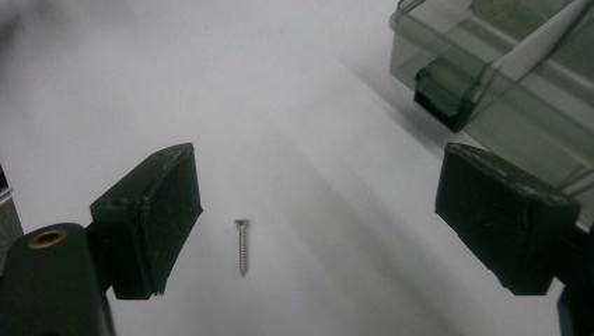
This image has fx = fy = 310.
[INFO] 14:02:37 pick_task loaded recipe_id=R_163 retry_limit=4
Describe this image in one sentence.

A wrist camera view shows open black gripper jaws above a pale surface with a small metal screw on it and part of a translucent greenish plastic box at the upper right.

The point at (199, 158) or the screw at (241, 247): which one is farther away from the camera?

point at (199, 158)

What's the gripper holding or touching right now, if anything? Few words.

Nothing, jaws are open

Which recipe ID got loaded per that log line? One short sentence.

The loaded recipe ID is R_163.

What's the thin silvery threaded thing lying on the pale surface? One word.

Screw

